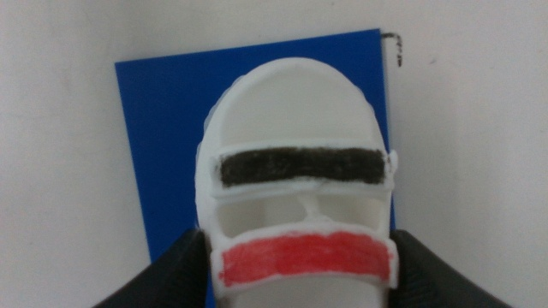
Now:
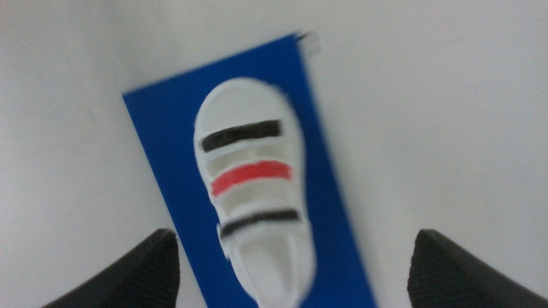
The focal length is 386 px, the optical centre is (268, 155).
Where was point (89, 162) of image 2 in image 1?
[51, 147]
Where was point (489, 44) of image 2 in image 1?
out of view
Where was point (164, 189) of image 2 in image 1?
[147, 207]
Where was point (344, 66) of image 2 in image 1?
[440, 90]
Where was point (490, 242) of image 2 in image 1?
out of view
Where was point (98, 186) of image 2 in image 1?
[58, 182]
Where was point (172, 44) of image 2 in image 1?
[200, 7]
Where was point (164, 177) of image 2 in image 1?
[151, 190]
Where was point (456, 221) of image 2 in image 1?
out of view
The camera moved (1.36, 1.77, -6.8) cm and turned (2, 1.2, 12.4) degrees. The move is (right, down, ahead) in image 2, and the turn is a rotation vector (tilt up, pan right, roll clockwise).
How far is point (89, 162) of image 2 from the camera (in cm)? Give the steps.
Match in image 1: (51, 147)
Lens distortion: small
Without the rotation = (51, 147) rotated by (-2, -1.2, -12.4) degrees = (45, 209)
Disparity in y = 209 − 162 = 47 px
Pixels from centre = 209 − 155 = 54 px
Depth = (focal length × move down − pixels from centre × move ahead) ÷ disparity = (386 × 1.77 − 54 × (-6.8)) ÷ 47 = (683.22 − (-367.2)) ÷ 47 = 1050.42 ÷ 47 = 22.3 cm
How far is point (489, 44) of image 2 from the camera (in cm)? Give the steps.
Match in image 1: out of view, so can't triangulate
Depth by eye ≈ 21.9 cm
